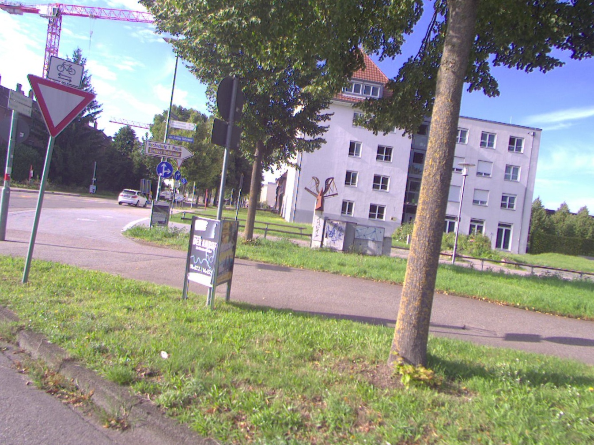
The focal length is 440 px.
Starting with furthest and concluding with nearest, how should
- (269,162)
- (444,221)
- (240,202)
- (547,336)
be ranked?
(240,202)
(269,162)
(547,336)
(444,221)

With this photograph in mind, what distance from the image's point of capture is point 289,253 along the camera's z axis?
46.6ft

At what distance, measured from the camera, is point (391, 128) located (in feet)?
24.8

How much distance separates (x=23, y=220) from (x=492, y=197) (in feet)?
127

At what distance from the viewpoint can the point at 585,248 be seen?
163 ft

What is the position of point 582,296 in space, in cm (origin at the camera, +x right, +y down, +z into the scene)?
(723, 180, 1078)

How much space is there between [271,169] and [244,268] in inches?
306

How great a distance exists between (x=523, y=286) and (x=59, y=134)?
1238 cm

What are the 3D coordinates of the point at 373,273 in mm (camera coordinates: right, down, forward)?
(1978, 1263, 11213)

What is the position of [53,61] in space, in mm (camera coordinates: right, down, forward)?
(-3302, -2104, 6032)

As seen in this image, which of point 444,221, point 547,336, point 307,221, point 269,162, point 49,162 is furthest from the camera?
point 49,162

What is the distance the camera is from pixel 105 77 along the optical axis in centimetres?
616

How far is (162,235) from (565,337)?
38.7ft

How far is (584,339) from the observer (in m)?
6.93

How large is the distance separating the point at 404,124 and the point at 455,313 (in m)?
3.51

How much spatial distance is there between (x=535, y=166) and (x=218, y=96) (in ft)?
143

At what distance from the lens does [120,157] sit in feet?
266

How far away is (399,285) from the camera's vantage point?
10395 millimetres

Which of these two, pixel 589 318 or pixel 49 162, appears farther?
pixel 49 162

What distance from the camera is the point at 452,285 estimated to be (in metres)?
10.3

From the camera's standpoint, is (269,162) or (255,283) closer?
(255,283)

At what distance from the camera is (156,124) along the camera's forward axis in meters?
80.3

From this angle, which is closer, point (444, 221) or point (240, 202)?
point (444, 221)
